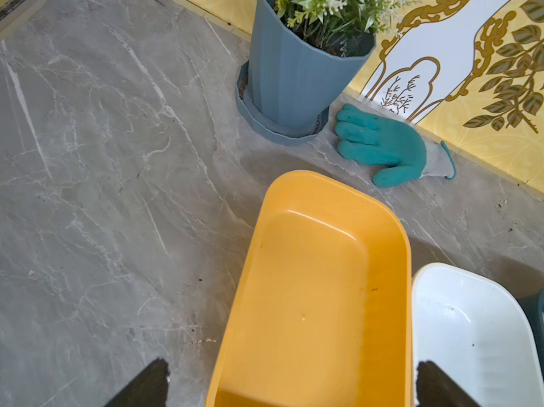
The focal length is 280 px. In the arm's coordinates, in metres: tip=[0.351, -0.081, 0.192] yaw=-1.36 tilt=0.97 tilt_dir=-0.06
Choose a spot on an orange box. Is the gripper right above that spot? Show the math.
Orange box: pixel (309, 299)
Going straight down, the gripper lands at: (215, 368)
Gap right in the image ~ 0.092 m
Gap up in the image ~ 0.061 m
Image right, in the arm's axes = (cos(yaw), sin(yaw)) = (cos(-1.36), sin(-1.36)) = (0.209, -0.978)
Image up, in the arm's axes = (-sin(yaw), cos(yaw)) = (0.978, 0.209)
Move = gap right * image right + gap up * image up = 0.092 * (0.209, -0.978) + 0.061 * (0.978, 0.209) = (0.079, -0.077) m
Goal = tip + move = (0.351, -0.081) + (0.079, -0.077) = (0.430, -0.158) m
Distance to move = sqrt(0.079**2 + (-0.077)**2) = 0.110 m
Lined up (within 0.02 m)? 0.110 >= 0.02, so no
